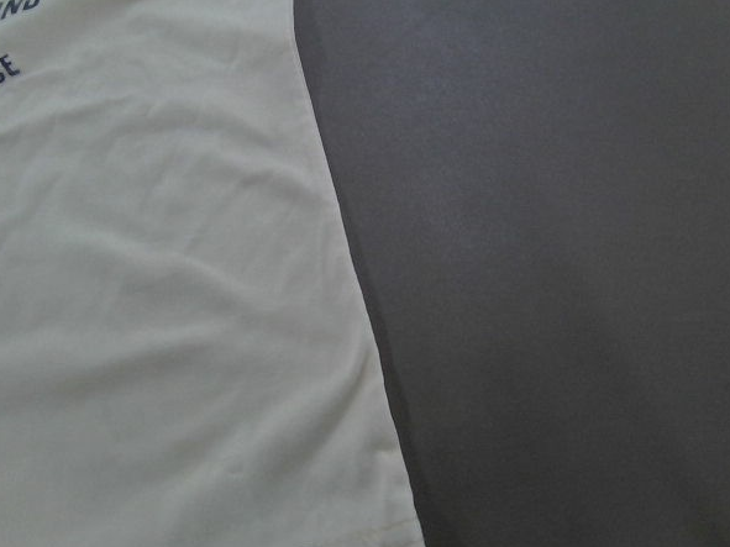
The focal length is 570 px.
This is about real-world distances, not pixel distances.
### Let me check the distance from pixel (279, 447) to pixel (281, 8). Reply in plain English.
Measured in 3D, the distance from pixel (279, 447) to pixel (281, 8) is 0.19m.

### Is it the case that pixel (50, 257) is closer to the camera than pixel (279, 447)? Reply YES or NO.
NO

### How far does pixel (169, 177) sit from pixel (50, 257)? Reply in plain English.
Measured in 3D, the distance from pixel (50, 257) to pixel (169, 177) is 0.05m.

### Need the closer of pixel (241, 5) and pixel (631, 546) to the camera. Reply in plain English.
From the camera's viewpoint, the closer of pixel (241, 5) and pixel (631, 546) is pixel (631, 546).

